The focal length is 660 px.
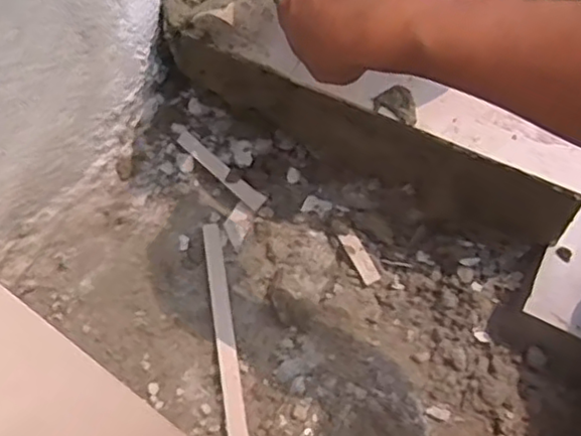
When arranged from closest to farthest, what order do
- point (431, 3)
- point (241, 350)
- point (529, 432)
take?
point (431, 3)
point (529, 432)
point (241, 350)

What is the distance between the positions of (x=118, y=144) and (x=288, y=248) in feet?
0.739

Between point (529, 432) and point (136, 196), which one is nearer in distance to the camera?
point (529, 432)

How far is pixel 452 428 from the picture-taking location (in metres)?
0.646

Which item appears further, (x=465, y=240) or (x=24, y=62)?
(x=465, y=240)

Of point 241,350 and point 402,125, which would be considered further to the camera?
point 241,350

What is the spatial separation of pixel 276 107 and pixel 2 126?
274mm

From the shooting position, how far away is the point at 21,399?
18.44 inches

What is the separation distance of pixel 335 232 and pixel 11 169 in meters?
0.338

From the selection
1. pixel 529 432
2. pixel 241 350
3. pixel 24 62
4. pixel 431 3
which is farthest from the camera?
pixel 241 350

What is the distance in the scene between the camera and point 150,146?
77.2cm

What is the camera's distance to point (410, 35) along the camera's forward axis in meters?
0.401

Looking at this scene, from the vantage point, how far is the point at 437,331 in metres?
0.683

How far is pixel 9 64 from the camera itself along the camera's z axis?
1.849 ft

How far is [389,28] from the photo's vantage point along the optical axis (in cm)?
40.4

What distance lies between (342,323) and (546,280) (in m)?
0.207

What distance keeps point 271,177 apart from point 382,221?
0.450 ft

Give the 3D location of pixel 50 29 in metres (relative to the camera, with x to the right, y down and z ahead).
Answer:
(-0.212, -0.167, 0.586)

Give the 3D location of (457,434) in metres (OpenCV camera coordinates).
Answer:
(0.163, 0.210, 0.644)

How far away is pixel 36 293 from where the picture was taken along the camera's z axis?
2.236ft

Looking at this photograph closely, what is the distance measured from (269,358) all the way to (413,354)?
0.149 metres

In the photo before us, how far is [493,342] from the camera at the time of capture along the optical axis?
0.668 metres

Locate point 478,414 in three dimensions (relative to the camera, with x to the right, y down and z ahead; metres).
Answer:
(0.185, 0.192, 0.650)
